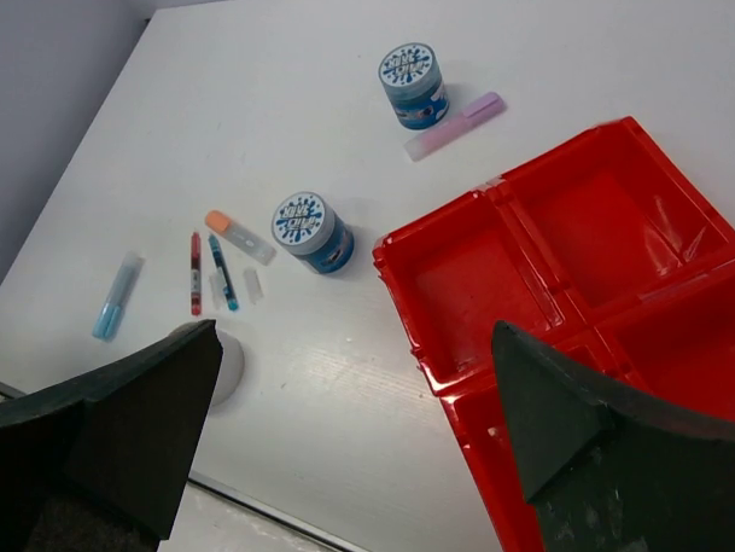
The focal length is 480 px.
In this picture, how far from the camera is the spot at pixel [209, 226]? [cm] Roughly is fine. 61 centimeters or so.
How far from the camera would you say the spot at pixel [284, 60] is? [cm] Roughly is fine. It's 69 centimeters away.
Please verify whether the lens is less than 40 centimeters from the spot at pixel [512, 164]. no
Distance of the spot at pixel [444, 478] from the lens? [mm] The spot at pixel [444, 478] sits about 400 millimeters away.
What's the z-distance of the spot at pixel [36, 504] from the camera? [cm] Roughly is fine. 7 centimeters, roughly.
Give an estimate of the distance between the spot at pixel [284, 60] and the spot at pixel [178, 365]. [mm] approx 666 millimeters
